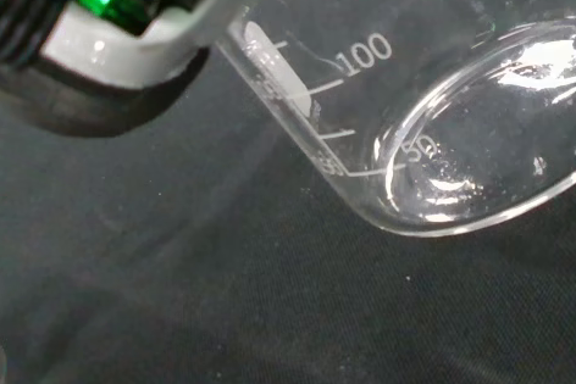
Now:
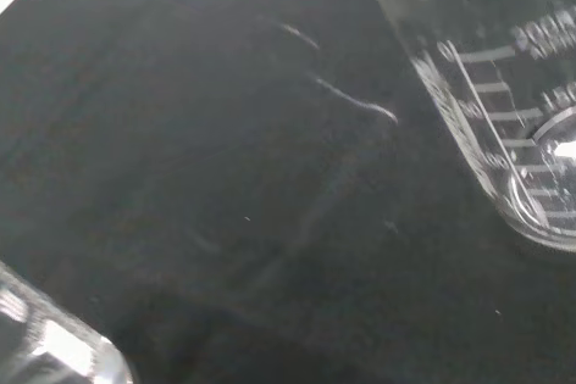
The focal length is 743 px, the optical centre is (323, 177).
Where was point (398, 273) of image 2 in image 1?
[304, 241]
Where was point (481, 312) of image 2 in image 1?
[389, 279]
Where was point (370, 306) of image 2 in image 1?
[267, 279]
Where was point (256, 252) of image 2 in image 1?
[159, 229]
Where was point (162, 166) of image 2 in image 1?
[88, 149]
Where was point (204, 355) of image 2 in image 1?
[79, 342]
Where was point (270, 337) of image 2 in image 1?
[152, 318]
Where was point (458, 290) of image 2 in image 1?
[367, 256]
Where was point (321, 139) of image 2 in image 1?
[251, 109]
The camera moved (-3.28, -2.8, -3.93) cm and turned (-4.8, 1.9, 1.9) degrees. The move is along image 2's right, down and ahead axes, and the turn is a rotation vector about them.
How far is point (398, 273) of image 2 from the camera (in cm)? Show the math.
In image 1: (304, 241)
Lens distortion: small
With the camera's turn undone = (304, 241) rotated by (4.8, -1.9, -1.9) degrees = (281, 180)
Disparity in x = 281 - 398 = -117 px
Pixels from centre = 281 - 323 = -42 px
Depth = (focal length · move right - pixels from centre · move ahead) / disparity = (743 · (-3.28) - (-42) · (-3.93)) / (-117) = (-2437.04 - 165.06) / (-117) = -2602.1 / (-117) = 22.2 cm
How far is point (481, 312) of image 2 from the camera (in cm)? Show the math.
In image 1: (389, 279)
Lens distortion: small
With the camera's turn undone = (389, 279) rotated by (4.8, -1.9, -1.9) degrees = (366, 214)
Disparity in x = 366 - 481 = -115 px
Pixels from centre = 366 - 323 = 43 px
Depth = (focal length · move right - pixels from centre · move ahead) / disparity = (743 · (-3.28) - 43 · (-3.93)) / (-115) = (-2437.04 - (-168.99)) / (-115) = -2268.05 / (-115) = 19.7 cm
